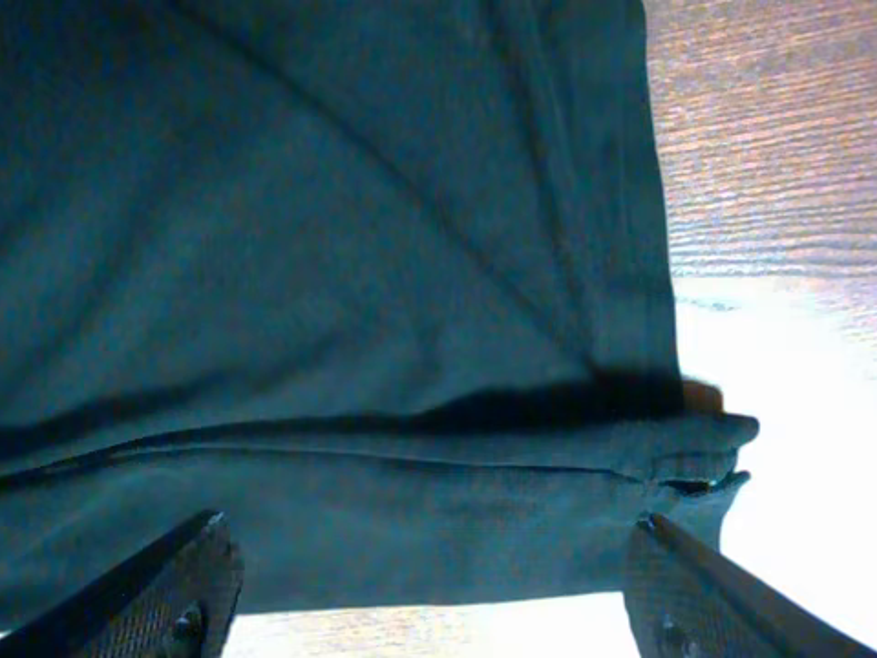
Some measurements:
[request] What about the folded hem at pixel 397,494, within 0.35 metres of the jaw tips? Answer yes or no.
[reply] Yes.
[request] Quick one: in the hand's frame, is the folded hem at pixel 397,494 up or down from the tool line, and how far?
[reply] Down 0.095 metres.
